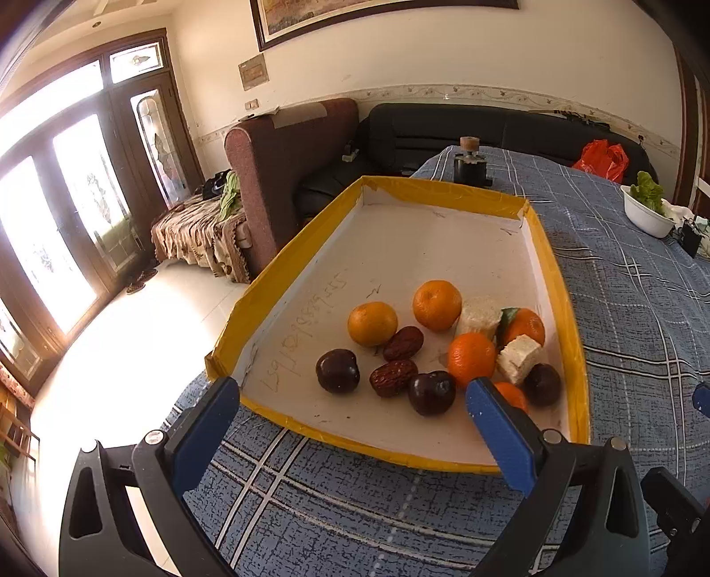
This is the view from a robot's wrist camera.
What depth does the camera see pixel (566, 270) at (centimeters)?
Roughly 23.8 centimeters from the viewpoint.
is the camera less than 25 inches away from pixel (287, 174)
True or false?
False
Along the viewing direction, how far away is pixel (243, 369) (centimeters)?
Roughly 18.3 centimeters.
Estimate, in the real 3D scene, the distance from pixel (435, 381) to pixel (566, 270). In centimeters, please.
About 22.9 centimeters.
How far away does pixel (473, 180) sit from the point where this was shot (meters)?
0.402 meters, roughly.
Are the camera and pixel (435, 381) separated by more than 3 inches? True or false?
True
